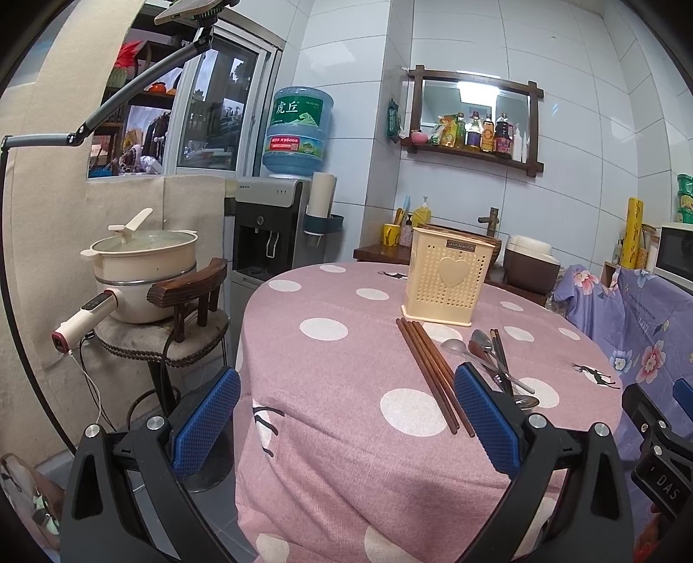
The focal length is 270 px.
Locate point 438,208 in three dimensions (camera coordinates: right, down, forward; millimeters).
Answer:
(488, -441, 1312)

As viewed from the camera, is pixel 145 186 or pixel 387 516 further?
pixel 145 186

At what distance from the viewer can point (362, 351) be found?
340mm

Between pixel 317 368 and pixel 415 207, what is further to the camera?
pixel 415 207

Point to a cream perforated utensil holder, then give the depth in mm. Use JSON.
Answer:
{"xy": [445, 279], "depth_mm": 429}

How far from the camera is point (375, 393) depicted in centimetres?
26.1

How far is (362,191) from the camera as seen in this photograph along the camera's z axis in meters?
1.068

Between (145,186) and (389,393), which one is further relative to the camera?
(145,186)

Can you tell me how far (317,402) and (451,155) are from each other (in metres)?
1.402

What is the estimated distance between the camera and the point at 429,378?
0.289 metres

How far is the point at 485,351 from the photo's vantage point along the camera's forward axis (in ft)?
1.178

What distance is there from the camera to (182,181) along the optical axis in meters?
0.779

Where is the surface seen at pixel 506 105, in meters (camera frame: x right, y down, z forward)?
(0.859, -0.999, 0.979)

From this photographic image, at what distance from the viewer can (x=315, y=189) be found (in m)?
0.915

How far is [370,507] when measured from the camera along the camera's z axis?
0.503ft

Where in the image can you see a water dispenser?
(277, 217)

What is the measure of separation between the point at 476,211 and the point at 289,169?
3.095 feet

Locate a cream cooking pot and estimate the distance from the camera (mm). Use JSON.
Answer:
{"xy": [143, 269], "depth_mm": 413}

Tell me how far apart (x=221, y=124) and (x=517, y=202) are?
148.5cm

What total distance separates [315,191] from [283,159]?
0.655 feet
